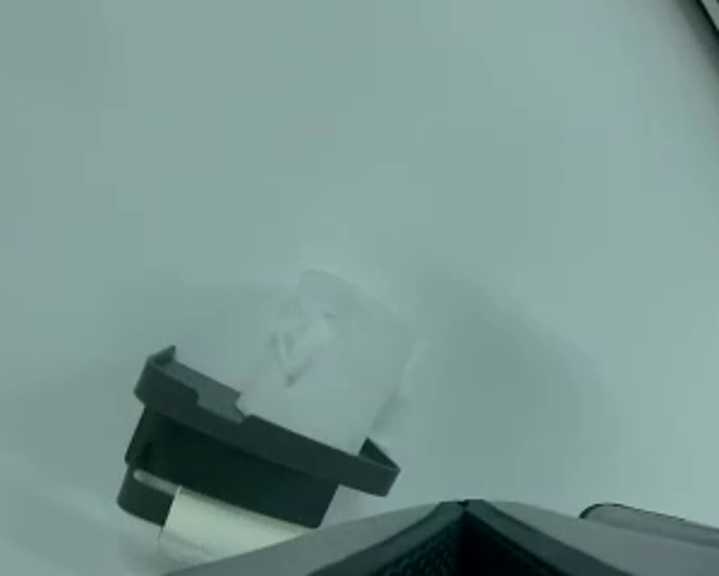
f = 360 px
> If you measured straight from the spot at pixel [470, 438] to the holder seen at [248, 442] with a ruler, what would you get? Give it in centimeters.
~24.0 cm
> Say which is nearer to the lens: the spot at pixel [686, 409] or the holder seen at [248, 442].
The holder seen at [248, 442]
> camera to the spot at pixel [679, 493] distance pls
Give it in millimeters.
~492 mm
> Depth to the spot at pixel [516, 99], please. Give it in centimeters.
~39.2 cm
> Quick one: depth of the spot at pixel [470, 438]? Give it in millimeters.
~338 mm
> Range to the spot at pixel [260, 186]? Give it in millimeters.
~295 mm
